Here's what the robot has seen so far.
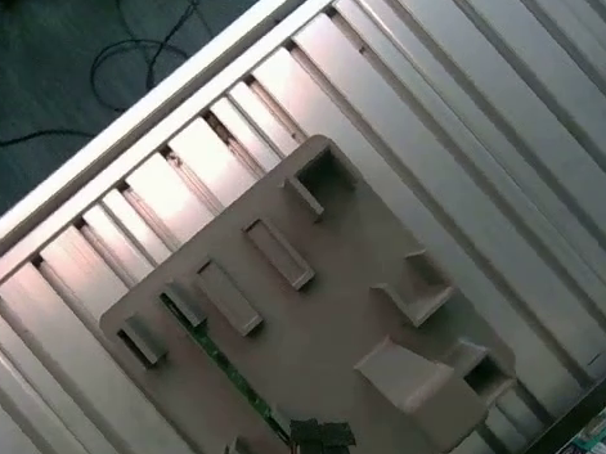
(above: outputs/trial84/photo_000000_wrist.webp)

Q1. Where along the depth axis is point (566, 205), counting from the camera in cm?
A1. 37.8

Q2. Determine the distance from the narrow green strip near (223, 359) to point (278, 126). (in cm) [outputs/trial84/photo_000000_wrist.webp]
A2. 16.9

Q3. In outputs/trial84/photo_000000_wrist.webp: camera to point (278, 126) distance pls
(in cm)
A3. 37.2

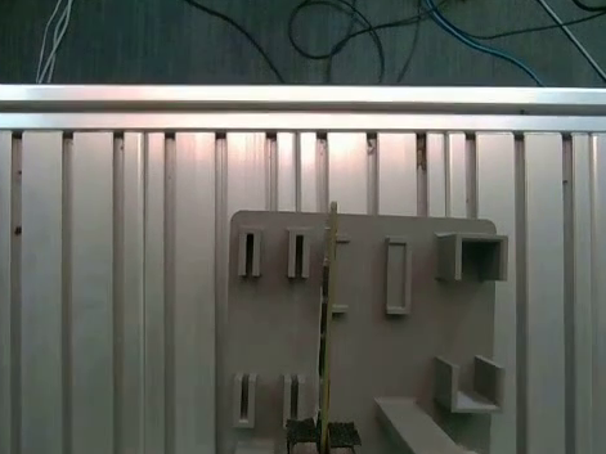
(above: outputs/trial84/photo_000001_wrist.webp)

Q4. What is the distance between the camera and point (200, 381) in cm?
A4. 38.7

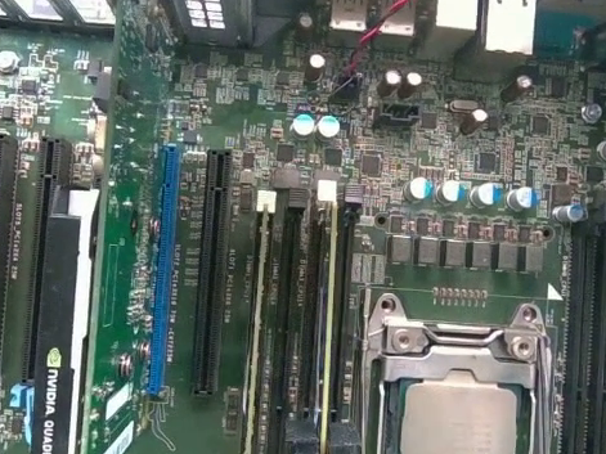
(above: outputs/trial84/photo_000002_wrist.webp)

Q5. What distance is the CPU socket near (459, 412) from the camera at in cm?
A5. 18.9

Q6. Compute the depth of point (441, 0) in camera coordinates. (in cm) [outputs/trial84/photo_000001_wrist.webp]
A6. 130.5

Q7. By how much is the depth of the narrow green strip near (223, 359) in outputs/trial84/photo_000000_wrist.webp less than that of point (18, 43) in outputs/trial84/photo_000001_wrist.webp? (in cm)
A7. 91.0

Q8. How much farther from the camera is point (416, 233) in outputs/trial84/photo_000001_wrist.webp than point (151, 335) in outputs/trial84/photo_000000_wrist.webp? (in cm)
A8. 5.5

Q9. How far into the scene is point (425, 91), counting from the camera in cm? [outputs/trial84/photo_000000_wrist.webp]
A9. 38.0

